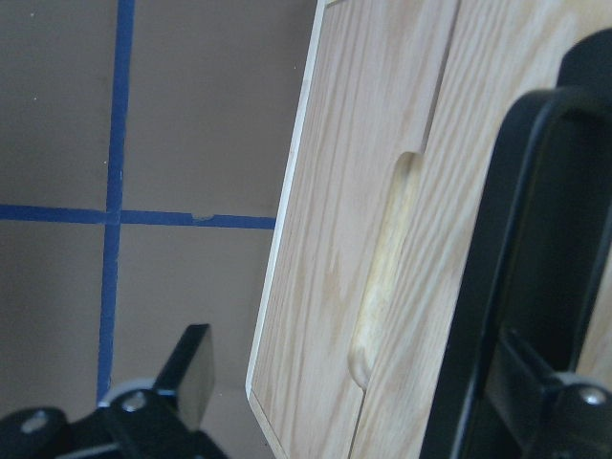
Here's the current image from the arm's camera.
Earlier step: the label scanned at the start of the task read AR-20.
Depth estimate for the spot at [94, 382], please. Measure in mm. Roughly is fine. Answer: The camera is 336 millimetres from the spot at [94, 382].
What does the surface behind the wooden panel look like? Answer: It is a grey surface divided into large tiles by blue lines.
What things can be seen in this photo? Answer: There is a light wooden panel with a groove in it, a black plastic part lying over the wood, a grey tiled surface with blue lines, and dark gripper parts along the bottom edge.
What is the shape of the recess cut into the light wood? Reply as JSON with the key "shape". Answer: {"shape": "long and narrow with rounded ends"}
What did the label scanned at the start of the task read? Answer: The label read AR-20.
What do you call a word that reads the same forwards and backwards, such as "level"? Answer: A word that reads the same in both directions is called a palindrome.
